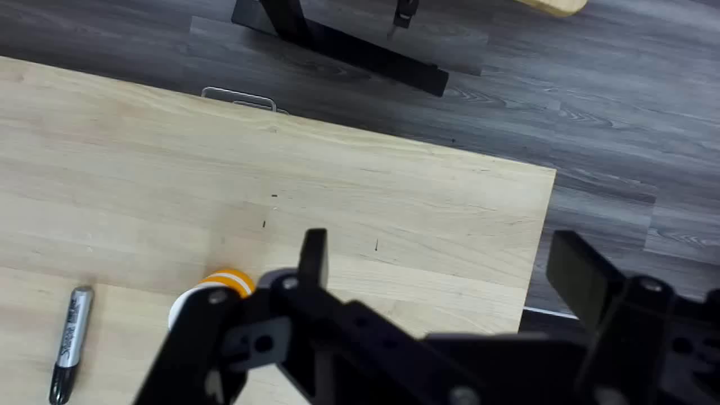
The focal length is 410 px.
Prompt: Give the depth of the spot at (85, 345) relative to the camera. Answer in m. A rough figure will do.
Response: 0.49 m.

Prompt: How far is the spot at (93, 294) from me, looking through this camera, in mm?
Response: 485 mm.

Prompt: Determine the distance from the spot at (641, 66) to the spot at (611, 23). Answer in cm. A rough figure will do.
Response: 18 cm.

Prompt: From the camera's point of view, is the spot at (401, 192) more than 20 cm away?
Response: Yes.

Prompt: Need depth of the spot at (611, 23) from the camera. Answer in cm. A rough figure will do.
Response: 136 cm.

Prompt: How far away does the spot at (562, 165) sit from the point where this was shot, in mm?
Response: 1405 mm.

